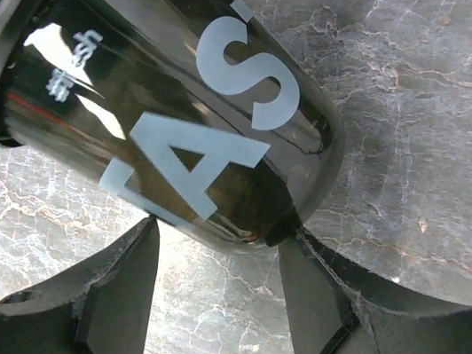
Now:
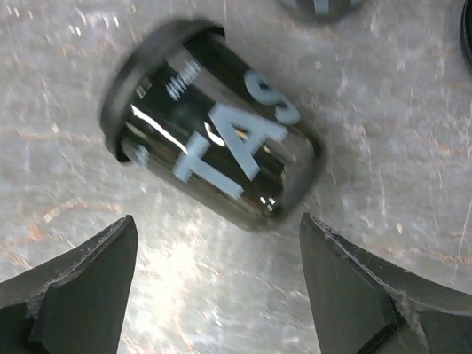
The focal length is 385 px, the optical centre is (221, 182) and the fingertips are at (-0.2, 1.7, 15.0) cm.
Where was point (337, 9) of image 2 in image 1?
out of view
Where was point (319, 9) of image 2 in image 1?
out of view
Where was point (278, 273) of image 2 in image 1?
[245, 261]
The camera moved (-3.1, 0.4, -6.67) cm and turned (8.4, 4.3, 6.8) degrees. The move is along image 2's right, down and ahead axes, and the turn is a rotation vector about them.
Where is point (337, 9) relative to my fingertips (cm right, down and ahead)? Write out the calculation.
In image 1: out of view, so can't triangulate
Estimated depth: about 21.3 cm
Right of the camera: about 6.5 cm
Down from the camera: about -9.7 cm
Offset = (right, down, depth) - fingertips = (6.5, -9.7, 21.3) - (-0.2, 1.7, 15.0) = (6.7, -11.4, 6.3) cm
Would closing now pinch that exact spot? no
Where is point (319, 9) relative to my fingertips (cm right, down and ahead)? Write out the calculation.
In image 1: out of view, so can't triangulate
Estimated depth: about 21.1 cm
Right of the camera = (x - centre x) * depth / focal length = (319 - 221) * 21.1 / 385 = 5.4 cm
Down from the camera = (y - centre y) * depth / focal length = (9 - 182) * 21.1 / 385 = -9.5 cm
Offset = (right, down, depth) - fingertips = (5.4, -9.5, 21.1) - (-0.2, 1.7, 15.0) = (5.6, -11.2, 6.1) cm
Would closing now pinch that exact spot? no
